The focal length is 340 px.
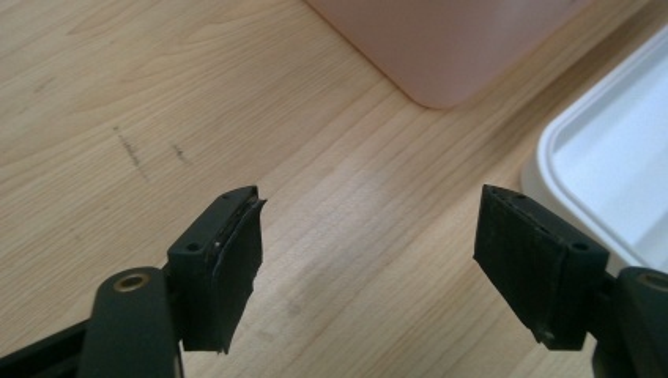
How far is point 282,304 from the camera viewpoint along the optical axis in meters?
0.156

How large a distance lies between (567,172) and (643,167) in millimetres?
38

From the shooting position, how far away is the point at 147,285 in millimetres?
65

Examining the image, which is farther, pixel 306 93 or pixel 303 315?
pixel 306 93

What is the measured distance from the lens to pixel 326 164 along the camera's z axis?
0.582ft

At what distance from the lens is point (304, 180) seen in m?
0.175

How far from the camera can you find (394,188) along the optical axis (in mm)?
172

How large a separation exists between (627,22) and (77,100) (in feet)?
1.066

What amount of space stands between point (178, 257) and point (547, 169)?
14.3 cm

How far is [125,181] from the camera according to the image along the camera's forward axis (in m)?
0.178

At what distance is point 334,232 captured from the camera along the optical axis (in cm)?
16.6

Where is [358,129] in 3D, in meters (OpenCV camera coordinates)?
(0.013, -0.032, 0.183)

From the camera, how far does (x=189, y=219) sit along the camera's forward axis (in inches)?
6.69

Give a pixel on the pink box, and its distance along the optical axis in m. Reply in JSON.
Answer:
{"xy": [457, 48], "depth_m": 0.147}

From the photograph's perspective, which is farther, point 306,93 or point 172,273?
point 306,93

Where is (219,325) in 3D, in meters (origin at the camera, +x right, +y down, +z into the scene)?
(-0.024, 0.029, 0.071)

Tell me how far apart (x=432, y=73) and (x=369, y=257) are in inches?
3.70

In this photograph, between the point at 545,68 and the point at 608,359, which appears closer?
the point at 608,359
